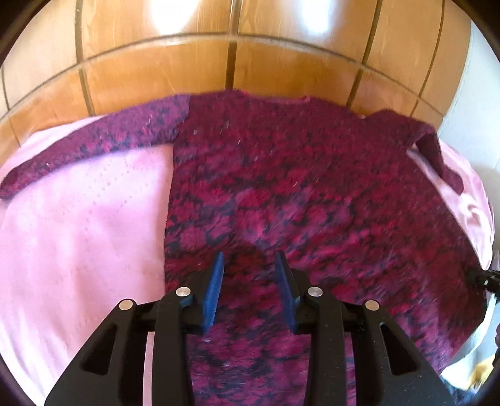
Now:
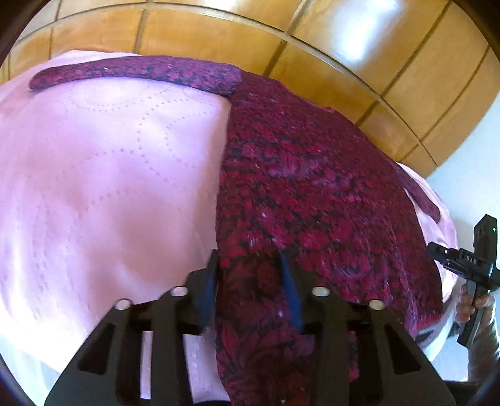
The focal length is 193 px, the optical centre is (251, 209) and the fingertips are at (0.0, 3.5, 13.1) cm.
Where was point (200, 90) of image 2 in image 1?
[144, 147]
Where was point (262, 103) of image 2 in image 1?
[208, 141]
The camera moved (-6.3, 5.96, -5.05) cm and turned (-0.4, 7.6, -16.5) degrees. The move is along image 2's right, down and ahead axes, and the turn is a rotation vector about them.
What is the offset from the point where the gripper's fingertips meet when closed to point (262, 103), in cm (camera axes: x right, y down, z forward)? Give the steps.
In image 1: (208, 141)
Lens distortion: noticeable, but triangulation still works here
With the camera's turn undone = (208, 141) rotated by (0.4, -7.6, 16.5) degrees = (203, 124)
Disparity in x = 203 - 262 = -59 px
Pixels from centre = 203 - 251 = -48 px
Depth = (focal length * move right - pixels from centre * move ahead) / disparity = (193 * (-6.3) - (-48) * (-5.05)) / (-59) = (-1215.9 - 242.4) / (-59) = -1458.3 / (-59) = 24.7 cm
Right of the camera ≈ 1.7 cm
Down from the camera ≈ -15.2 cm
Offset = (right, down, depth) - fingertips = (1.7, -15.2, 24.7) - (0.0, 3.5, 13.1) = (1.7, -18.7, 11.6) cm
Between the fingers? no
